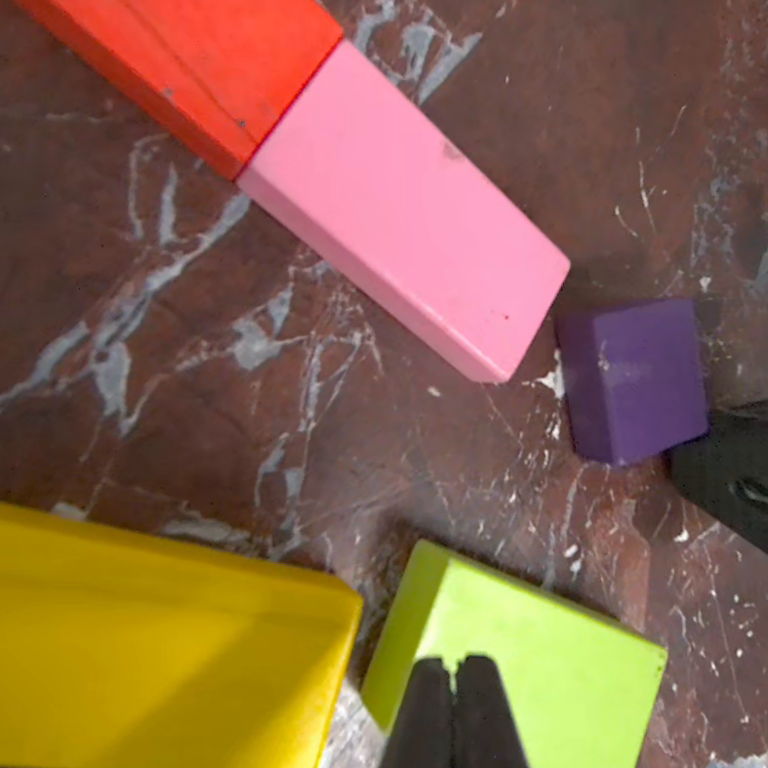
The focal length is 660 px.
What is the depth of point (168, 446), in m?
0.11
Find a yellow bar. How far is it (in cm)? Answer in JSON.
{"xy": [120, 648], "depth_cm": 9.6}
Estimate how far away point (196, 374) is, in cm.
11.5
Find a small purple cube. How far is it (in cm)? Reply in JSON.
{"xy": [633, 381], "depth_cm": 14.2}
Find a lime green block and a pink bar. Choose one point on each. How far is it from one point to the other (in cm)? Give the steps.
Lime green block: pixel (546, 679), depth ≈ 12.9 cm
Pink bar: pixel (406, 213), depth ≈ 11.8 cm
Difference in the image plane ≈ 8.8 cm
Depth difference = 12.9 - 11.8 = 1.1 cm
Straight-line distance = √(difference in the image plane² + depth difference²) = √(8.8² + 1.1²) = 8.9 cm
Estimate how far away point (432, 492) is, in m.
0.14
